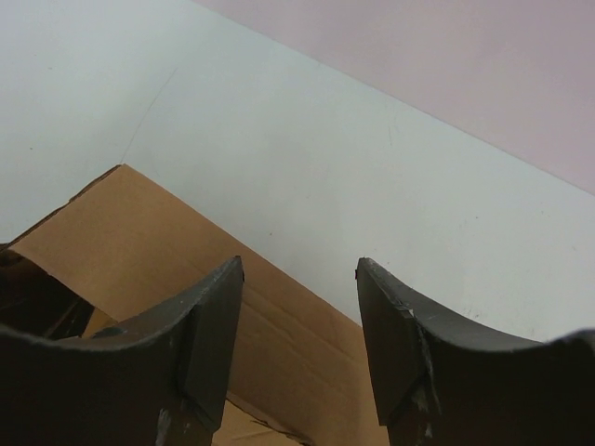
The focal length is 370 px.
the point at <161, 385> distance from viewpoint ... 6.4cm.
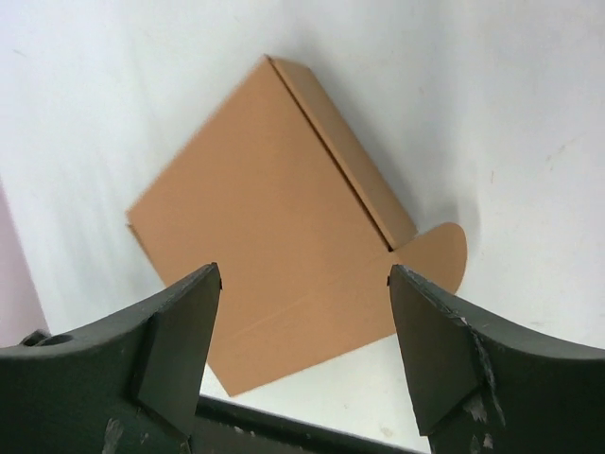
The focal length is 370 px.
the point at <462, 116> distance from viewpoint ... 29.8cm.
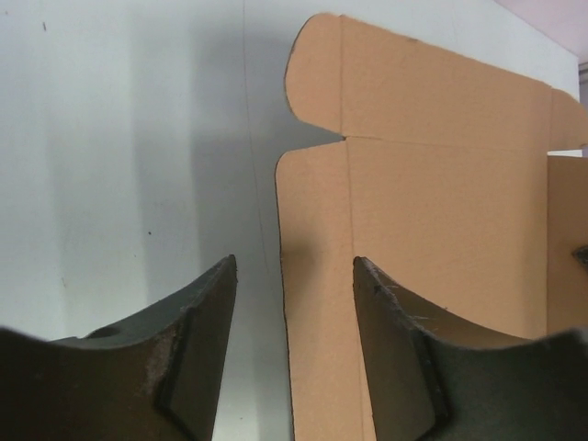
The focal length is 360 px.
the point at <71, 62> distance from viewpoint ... 17.0cm.
